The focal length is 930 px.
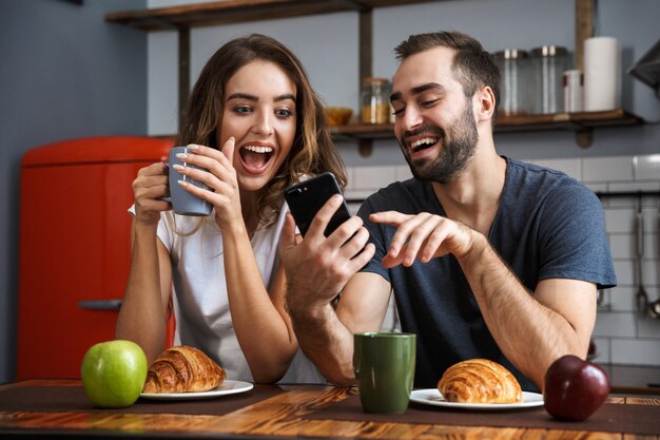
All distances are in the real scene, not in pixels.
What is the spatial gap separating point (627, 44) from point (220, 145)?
197cm

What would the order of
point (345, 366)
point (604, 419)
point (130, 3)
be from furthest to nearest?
point (130, 3), point (345, 366), point (604, 419)

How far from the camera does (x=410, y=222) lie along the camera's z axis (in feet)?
4.89

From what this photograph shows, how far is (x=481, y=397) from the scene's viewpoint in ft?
4.48

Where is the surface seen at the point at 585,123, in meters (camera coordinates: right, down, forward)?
(0.94, -0.35, 3.43)

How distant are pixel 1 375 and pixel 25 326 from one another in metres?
0.24

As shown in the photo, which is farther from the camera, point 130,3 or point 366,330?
point 130,3

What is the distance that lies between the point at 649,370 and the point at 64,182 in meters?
2.25

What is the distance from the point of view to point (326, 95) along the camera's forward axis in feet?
13.1

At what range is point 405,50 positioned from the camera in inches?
83.7

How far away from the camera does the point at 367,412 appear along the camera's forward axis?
1.35 metres

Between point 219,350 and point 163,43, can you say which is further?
point 163,43

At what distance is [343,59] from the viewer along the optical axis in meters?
3.98

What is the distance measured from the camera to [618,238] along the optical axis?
346cm

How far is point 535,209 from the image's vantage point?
1.95 metres

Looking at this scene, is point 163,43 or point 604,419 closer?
point 604,419

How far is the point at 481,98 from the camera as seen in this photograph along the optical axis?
216 centimetres

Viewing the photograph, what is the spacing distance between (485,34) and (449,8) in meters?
0.19

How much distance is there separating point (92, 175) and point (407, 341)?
2.38m

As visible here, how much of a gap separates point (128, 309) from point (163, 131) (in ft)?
8.13

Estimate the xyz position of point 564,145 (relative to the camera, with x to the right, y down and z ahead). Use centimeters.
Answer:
(90, -29, 360)

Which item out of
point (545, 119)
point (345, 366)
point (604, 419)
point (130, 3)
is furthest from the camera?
point (130, 3)

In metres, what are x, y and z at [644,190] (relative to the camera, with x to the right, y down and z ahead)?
(1.16, -0.11, 3.44)
